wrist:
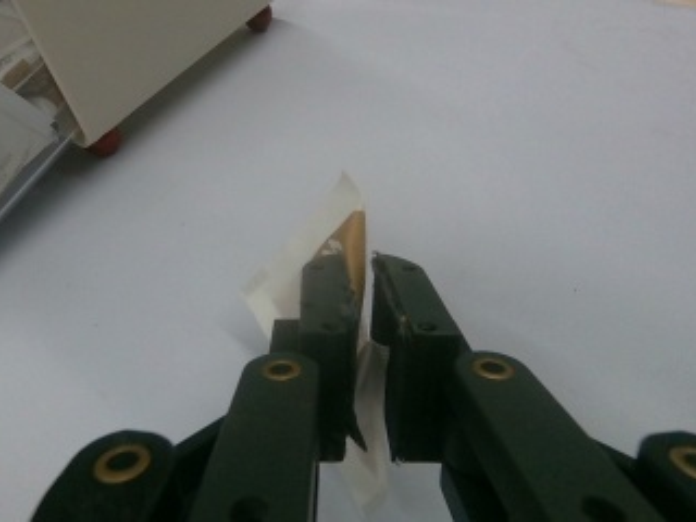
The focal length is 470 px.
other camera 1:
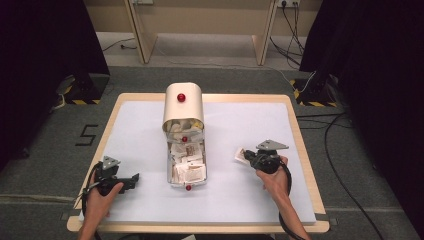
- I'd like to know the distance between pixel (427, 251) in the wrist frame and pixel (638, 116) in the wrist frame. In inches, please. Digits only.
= 4.9
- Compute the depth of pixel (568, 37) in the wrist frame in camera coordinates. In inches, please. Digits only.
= 10.0
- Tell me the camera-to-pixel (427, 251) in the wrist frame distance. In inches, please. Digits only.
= 6.7
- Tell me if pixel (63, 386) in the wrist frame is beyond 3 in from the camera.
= Yes.
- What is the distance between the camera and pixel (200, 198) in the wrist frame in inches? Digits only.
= 7.4
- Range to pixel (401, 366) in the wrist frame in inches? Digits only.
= 3.0
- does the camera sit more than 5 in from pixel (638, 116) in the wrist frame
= Yes.
